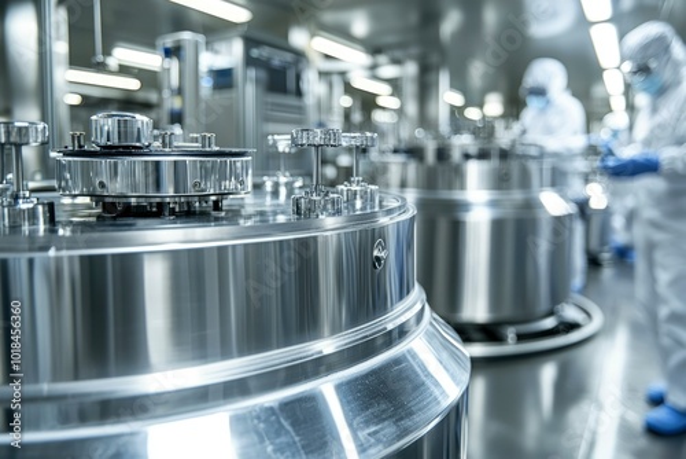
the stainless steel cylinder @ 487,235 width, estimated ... 85 cm
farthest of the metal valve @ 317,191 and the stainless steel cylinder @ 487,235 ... the stainless steel cylinder
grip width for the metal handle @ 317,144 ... 10 cm
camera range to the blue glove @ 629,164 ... 318 cm
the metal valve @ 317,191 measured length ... 17 cm
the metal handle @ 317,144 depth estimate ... 165 cm
